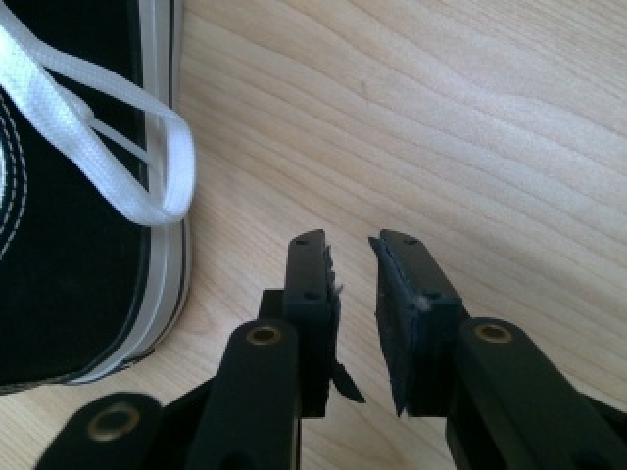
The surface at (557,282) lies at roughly 5 inches from the camera.
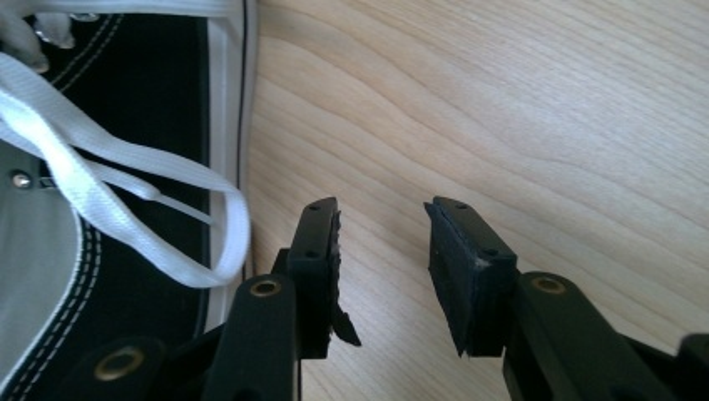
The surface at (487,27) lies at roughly 5 inches from the camera.
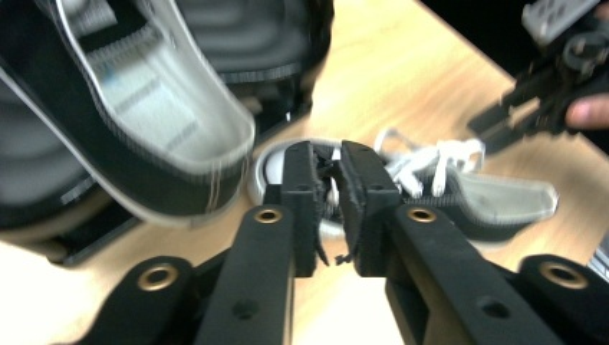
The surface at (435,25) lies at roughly 17 inches from the camera.
